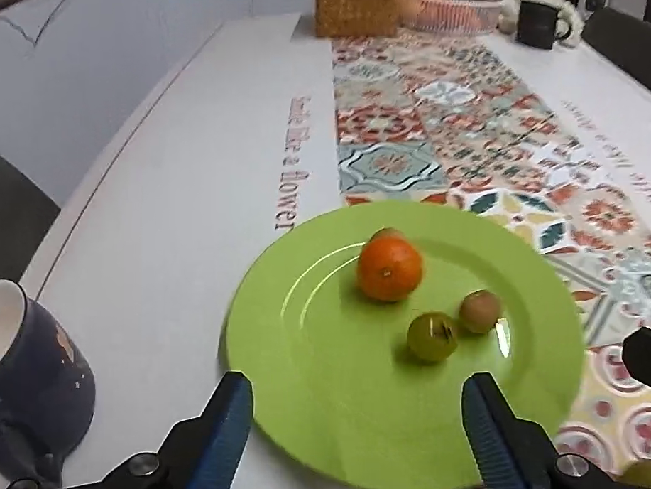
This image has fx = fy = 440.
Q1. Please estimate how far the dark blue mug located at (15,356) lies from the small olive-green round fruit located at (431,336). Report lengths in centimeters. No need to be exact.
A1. approximately 22 centimeters

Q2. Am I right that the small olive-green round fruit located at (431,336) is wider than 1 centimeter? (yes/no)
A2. yes

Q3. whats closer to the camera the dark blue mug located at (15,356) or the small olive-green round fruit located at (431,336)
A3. the dark blue mug

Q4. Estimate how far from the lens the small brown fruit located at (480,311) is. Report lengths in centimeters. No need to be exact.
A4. approximately 25 centimeters

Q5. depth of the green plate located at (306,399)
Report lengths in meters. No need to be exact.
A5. approximately 0.23 meters

